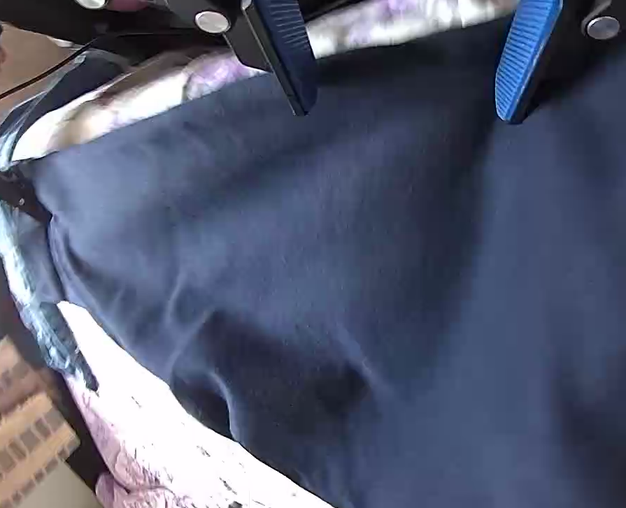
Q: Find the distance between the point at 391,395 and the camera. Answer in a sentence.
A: The point at 391,395 appears at a camera distance of 157 millimetres.
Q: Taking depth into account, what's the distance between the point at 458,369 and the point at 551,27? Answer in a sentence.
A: The real-world distance between the point at 458,369 and the point at 551,27 is approximately 108 millimetres.
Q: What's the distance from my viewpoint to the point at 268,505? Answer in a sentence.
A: The range from the camera to the point at 268,505 is 414 millimetres.
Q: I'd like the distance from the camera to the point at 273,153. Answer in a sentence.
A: Seen from the camera, the point at 273,153 lies at a depth of 155 millimetres.
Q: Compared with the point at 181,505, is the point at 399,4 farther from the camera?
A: No.
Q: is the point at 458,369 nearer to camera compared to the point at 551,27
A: No.
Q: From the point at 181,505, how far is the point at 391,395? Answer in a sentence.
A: A straight line from the point at 181,505 to the point at 391,395 would be 839 millimetres long.
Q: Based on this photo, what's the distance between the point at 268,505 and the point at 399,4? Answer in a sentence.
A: The straight-line distance between the point at 268,505 and the point at 399,4 is 467 millimetres.
